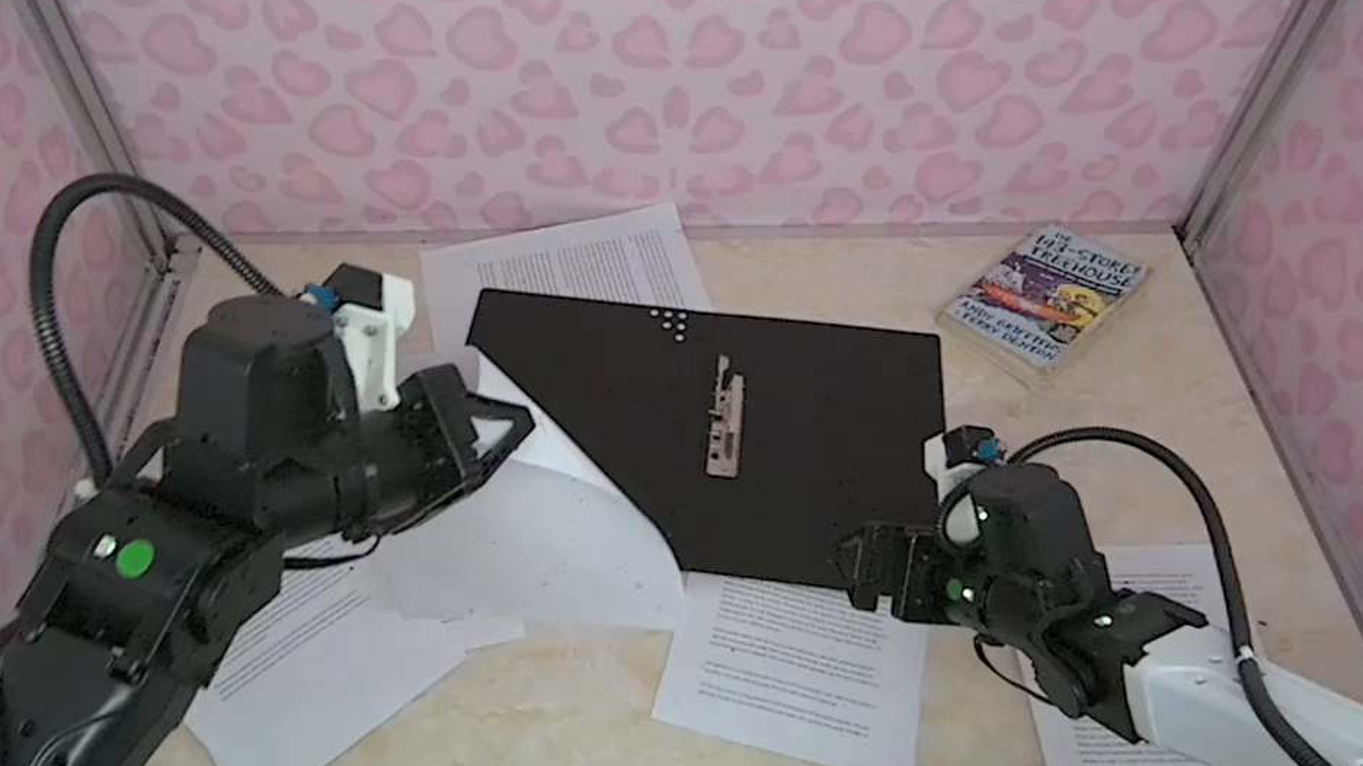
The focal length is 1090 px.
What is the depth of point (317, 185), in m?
1.217
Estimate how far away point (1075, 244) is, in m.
1.201
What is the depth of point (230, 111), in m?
1.136
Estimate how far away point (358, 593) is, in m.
0.953
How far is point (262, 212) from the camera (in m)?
1.248
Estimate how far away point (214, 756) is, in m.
0.863
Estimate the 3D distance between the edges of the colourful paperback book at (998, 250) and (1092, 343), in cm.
14.8
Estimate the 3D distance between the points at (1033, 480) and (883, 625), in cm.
28.3
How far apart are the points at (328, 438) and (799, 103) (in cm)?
73.7
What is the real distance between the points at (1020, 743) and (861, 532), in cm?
23.5
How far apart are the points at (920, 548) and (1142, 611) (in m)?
0.169
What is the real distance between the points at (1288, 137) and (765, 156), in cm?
53.3
